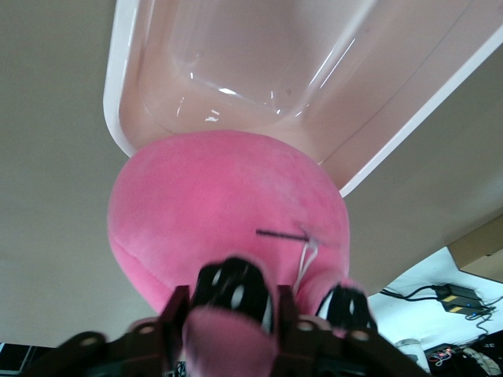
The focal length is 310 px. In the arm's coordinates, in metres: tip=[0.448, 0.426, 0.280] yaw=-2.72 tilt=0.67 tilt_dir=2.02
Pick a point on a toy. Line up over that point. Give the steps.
Toy: pixel (229, 215)
Going straight down, the gripper lands at: (234, 77)
Offset right in the image ≈ -0.001 m
Offset up in the image ≈ 0.016 m, after correcting for the viewing angle (in raw pixels, the point is below the landing spot)
Image right, in the arm's axes = (cos(yaw), sin(yaw)) = (cos(-2.72), sin(-2.72)) = (-0.912, -0.409)
Image up, in the arm's axes = (-sin(yaw), cos(yaw)) = (0.409, -0.912)
Move = offset right × image right + offset up × image up = -0.001 × (-0.912, -0.409) + 0.016 × (0.409, -0.912) = (0.007, -0.014) m
Goal = tip + move = (0.448, 0.426) + (0.007, -0.014) = (0.455, 0.412) m
Distance to move = √(0.007² + (-0.014)²) = 0.016 m
Lined up before the move (within 0.02 m)? 0.016 < 0.02, so yes
